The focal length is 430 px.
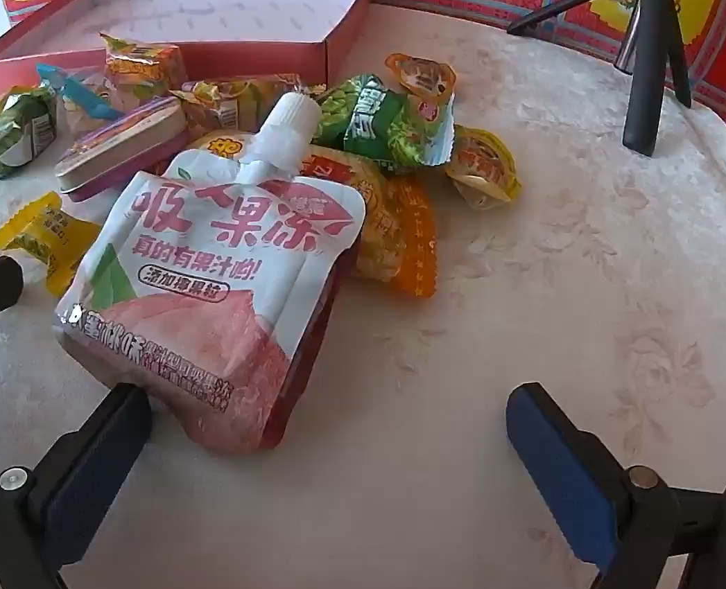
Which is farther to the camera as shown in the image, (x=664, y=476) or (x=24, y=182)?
(x=24, y=182)

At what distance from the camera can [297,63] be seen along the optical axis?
0.166 meters

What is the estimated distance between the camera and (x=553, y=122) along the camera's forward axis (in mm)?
195

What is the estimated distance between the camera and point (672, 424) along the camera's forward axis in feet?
0.355

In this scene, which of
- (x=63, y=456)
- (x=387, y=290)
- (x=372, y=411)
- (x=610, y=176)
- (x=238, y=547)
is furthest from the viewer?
(x=610, y=176)

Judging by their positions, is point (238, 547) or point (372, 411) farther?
point (372, 411)

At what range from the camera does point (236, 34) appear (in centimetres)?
22.4

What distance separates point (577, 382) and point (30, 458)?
16.2 cm

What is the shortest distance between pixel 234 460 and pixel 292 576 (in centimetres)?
3.3

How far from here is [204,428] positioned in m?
0.083

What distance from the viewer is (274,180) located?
0.113 meters

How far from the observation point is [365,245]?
0.399ft

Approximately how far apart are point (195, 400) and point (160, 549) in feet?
0.142

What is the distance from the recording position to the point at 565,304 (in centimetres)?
13.1

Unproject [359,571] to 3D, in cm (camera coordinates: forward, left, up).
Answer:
(8.5, 0.0, -6.5)

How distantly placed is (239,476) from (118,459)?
0.030m

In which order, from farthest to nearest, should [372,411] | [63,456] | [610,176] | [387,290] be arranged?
[610,176] > [387,290] > [372,411] > [63,456]

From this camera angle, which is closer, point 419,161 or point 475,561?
point 475,561

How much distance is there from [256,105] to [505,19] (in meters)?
0.243

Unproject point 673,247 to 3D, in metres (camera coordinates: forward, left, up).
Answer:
(0.152, -0.139, 0.018)

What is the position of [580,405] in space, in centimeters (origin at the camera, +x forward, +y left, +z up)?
(11.2, -6.4, -3.3)

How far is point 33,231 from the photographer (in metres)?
0.110

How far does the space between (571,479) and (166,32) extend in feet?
1.043
